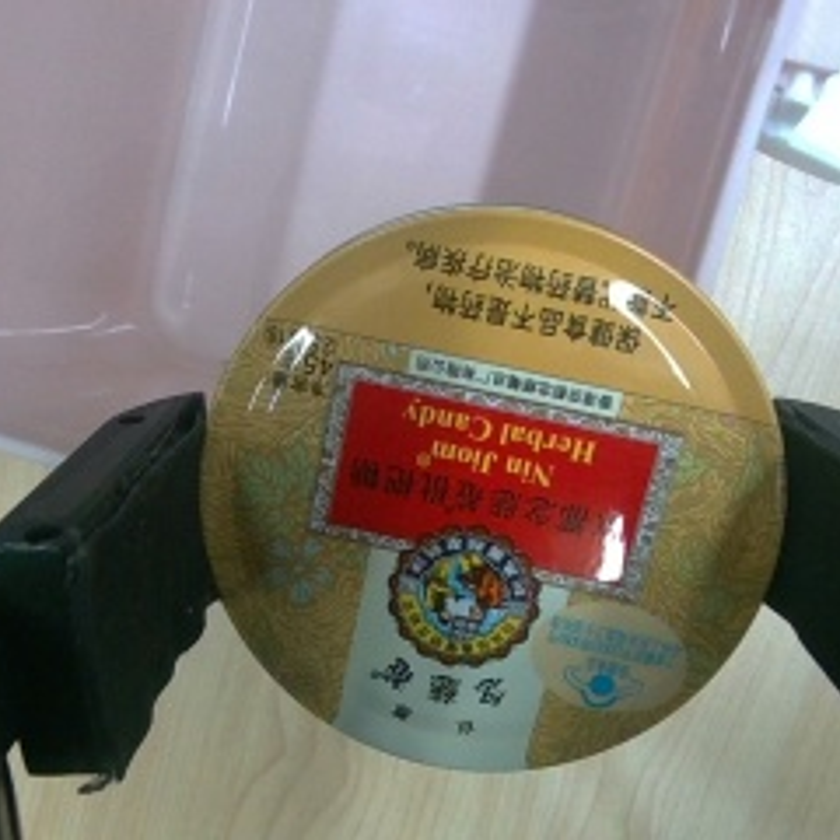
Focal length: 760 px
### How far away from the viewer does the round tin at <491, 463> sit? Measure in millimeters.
Maybe 86 mm.

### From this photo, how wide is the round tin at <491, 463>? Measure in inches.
Looks like 2.6 in.

